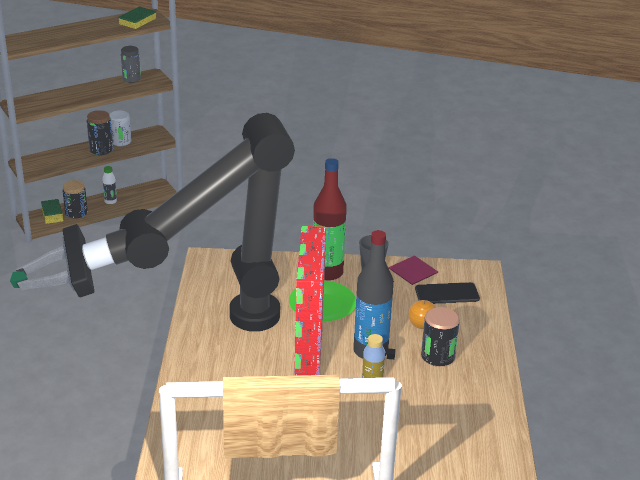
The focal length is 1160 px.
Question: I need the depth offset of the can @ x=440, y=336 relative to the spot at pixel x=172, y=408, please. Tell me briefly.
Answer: I'd say 0.44 metres.

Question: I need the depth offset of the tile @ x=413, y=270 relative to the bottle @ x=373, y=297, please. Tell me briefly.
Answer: I'd say 0.37 metres.

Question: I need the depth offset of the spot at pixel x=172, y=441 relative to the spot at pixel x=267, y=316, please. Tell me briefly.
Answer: I'd say -0.52 metres.

